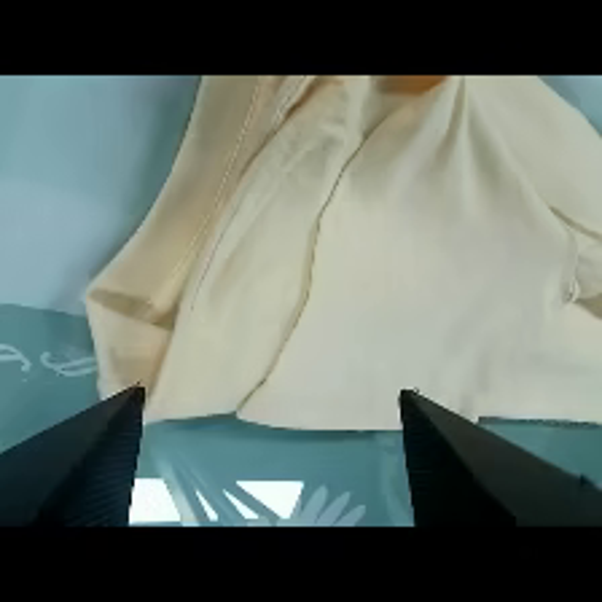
Relative to the camera, the spot at (291, 382) sits at a depth of 29.6 cm.
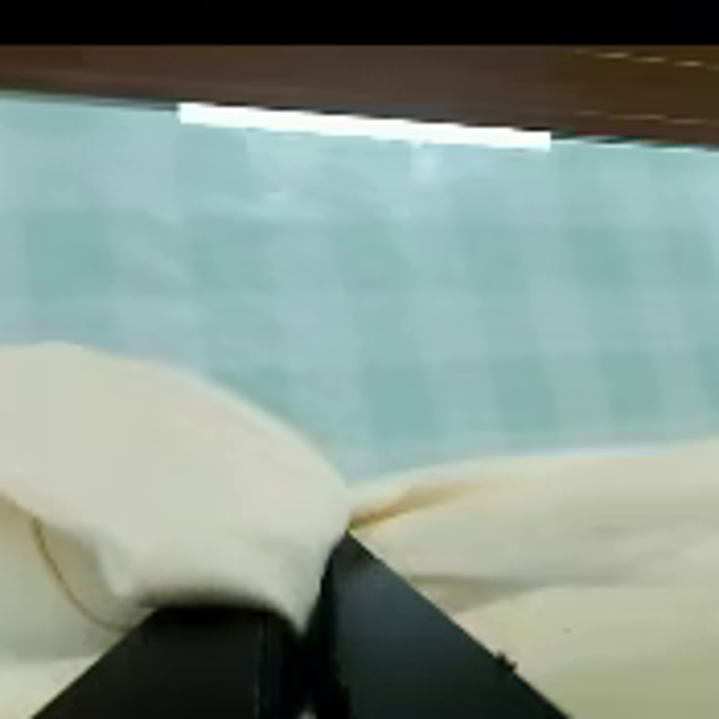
Relative to the camera, the spot at (474, 404) sits at a depth of 47.0 cm.
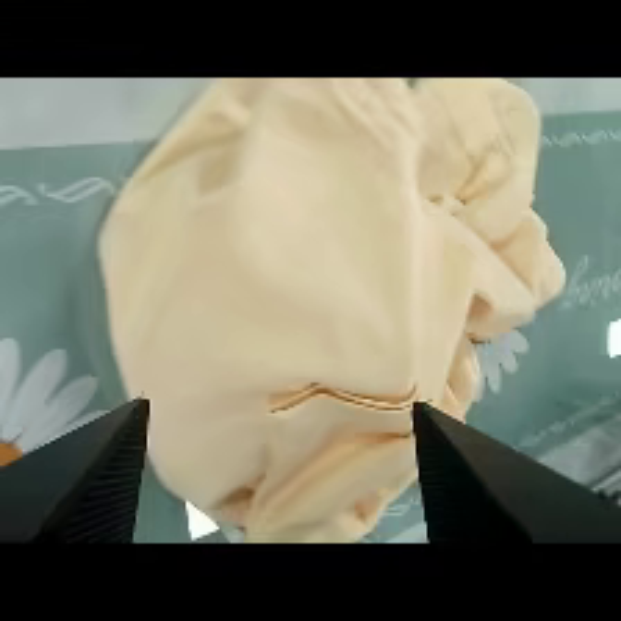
Relative to the camera, the spot at (95, 361) sits at a depth of 29.3 cm.
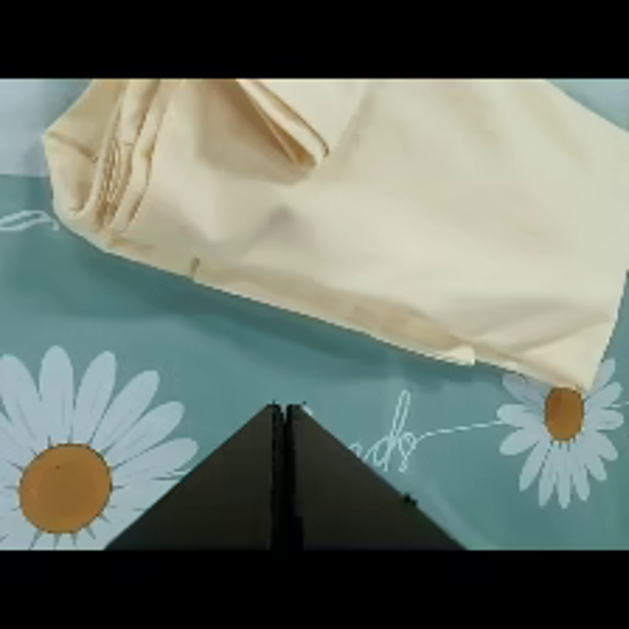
Relative to the camera, the spot at (355, 290) sits at a depth of 31.4 cm.
